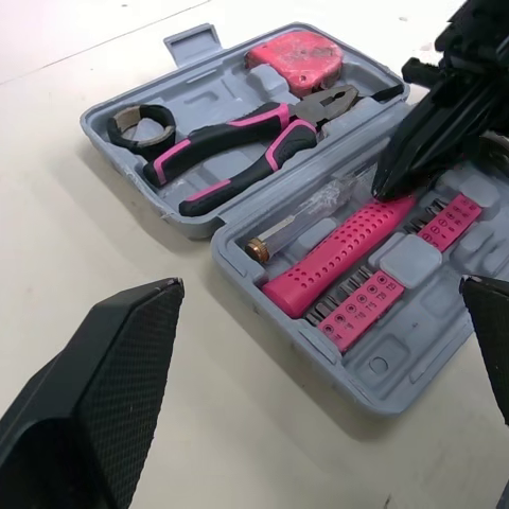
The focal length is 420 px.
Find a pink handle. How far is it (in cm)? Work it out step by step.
Pixel: (349, 245)
Edge pixels: (330, 234), (355, 262)
Apparent span = sqrt((355 - 330)**2 + (262 - 234)**2) = 38 px
Real span ~ 1.9 cm
Depth = focal length * real span / apparent span = 420 * 1.9 / 38 = 21.0 cm
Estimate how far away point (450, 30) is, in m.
0.190
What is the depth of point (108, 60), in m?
0.322
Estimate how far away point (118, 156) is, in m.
0.237
